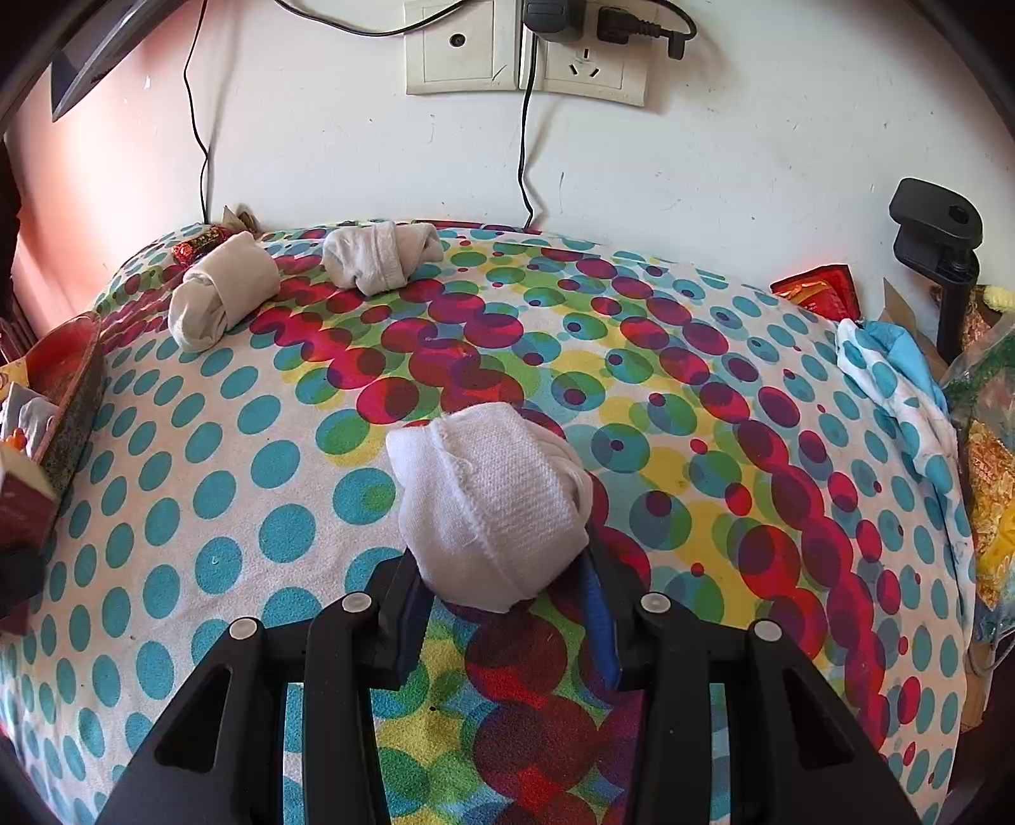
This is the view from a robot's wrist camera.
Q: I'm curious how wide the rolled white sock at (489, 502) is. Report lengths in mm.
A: 47mm
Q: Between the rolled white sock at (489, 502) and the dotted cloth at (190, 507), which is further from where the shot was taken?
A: The dotted cloth is further away.
